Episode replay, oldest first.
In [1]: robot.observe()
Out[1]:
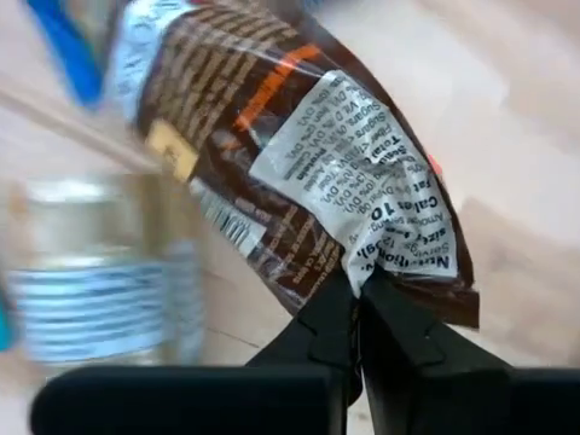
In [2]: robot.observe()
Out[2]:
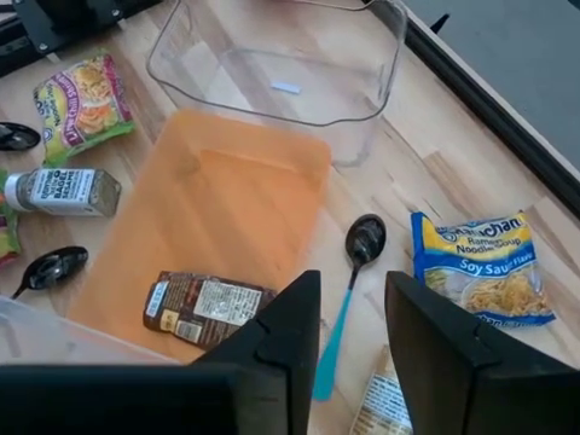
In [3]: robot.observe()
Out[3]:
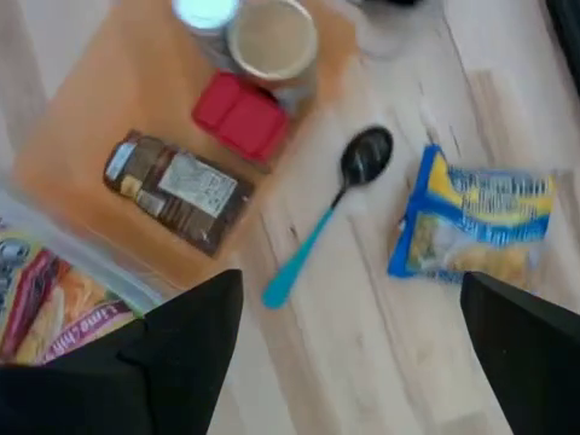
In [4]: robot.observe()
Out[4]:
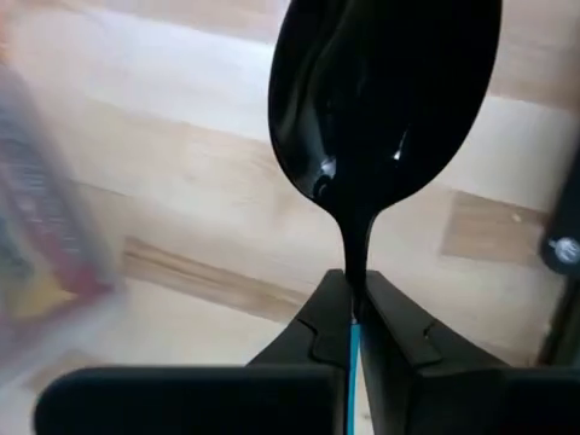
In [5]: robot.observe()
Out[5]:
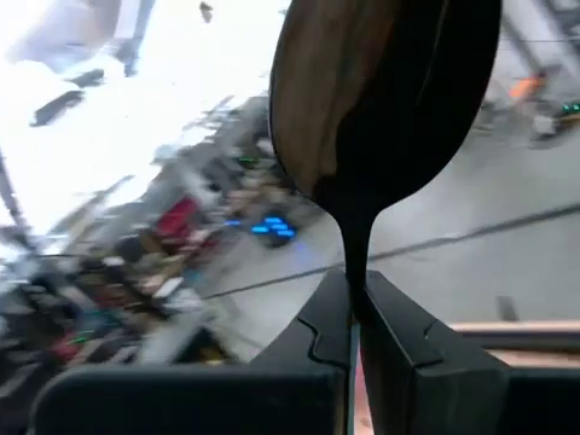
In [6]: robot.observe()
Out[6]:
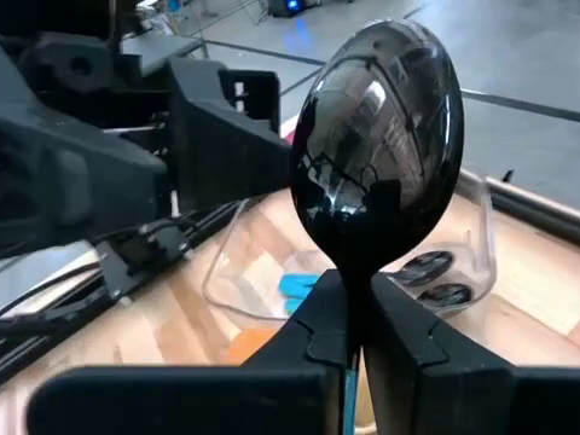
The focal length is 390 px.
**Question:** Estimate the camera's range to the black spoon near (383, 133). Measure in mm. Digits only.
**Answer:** 85

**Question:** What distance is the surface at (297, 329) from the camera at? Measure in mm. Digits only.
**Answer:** 71

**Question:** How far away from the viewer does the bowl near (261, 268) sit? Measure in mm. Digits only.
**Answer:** 520

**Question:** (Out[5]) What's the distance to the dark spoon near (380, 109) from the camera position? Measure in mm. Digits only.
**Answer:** 85

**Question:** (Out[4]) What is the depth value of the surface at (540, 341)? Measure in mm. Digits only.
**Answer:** 178

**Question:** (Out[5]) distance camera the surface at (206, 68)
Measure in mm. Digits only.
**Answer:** 3627

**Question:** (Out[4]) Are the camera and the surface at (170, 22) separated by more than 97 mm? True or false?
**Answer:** True

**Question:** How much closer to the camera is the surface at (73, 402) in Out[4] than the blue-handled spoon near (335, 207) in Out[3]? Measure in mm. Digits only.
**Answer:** 331

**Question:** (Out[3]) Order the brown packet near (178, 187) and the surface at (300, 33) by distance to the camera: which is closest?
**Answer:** surface at (300, 33)

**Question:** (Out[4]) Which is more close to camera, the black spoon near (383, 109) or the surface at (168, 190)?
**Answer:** black spoon near (383, 109)

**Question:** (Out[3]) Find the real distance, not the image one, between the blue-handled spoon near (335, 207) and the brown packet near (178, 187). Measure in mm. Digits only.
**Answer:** 148

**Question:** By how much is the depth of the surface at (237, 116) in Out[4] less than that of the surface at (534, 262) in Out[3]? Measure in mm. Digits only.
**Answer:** 135

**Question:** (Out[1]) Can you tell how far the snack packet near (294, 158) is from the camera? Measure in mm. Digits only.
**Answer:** 105

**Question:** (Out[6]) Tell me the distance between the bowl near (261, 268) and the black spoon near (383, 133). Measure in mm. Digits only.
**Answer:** 447

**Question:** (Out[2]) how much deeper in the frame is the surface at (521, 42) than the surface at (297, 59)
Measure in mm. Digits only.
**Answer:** 1073

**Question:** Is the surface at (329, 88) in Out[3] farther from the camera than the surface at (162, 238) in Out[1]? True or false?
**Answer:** True

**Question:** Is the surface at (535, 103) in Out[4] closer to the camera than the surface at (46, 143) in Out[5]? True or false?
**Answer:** True

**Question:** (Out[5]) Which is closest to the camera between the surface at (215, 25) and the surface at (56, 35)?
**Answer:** surface at (56, 35)

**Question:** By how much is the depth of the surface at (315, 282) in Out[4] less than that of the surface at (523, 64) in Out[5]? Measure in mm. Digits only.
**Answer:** 2599

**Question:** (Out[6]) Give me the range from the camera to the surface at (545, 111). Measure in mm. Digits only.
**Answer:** 1914

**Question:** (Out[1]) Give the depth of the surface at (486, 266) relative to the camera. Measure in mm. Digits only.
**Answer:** 191

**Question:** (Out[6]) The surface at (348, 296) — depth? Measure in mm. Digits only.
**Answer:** 87

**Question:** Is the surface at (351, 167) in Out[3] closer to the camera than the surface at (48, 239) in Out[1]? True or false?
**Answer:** False

